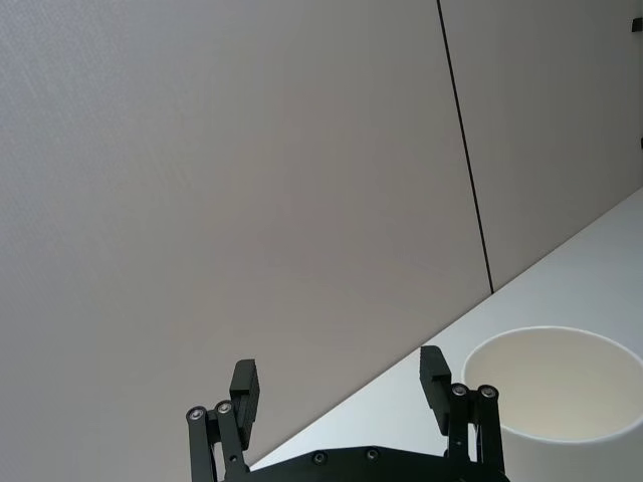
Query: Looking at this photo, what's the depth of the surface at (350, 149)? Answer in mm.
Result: 361 mm from the camera.
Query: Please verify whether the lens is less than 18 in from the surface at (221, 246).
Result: yep
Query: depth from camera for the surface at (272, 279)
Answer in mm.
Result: Somewhere near 333 mm.
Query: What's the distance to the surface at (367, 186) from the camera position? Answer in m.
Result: Around 0.374 m.
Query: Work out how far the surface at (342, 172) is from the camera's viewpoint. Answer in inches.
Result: Maybe 14.1 in.
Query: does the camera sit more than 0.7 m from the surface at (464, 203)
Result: nope
